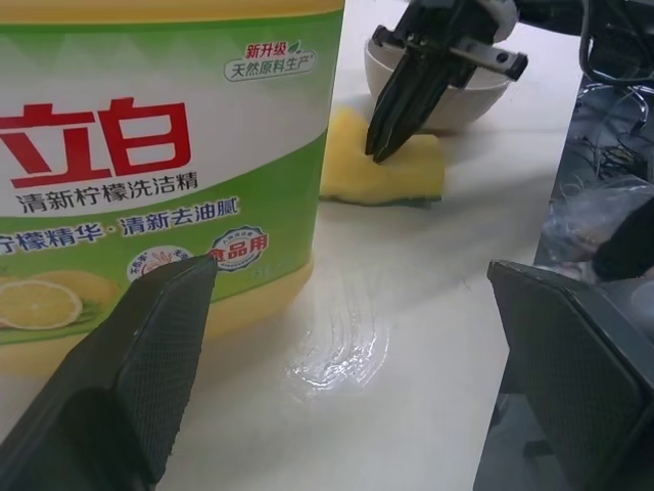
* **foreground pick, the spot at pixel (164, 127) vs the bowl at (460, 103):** The spot at pixel (164, 127).
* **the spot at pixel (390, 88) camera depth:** 10.5 inches.
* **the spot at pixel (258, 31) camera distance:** 3.7 inches.
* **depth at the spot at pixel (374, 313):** 8.5 inches.
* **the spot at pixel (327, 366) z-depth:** 7.5 inches.
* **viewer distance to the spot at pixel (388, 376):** 7.5 inches.
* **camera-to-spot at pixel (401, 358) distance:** 7.8 inches.
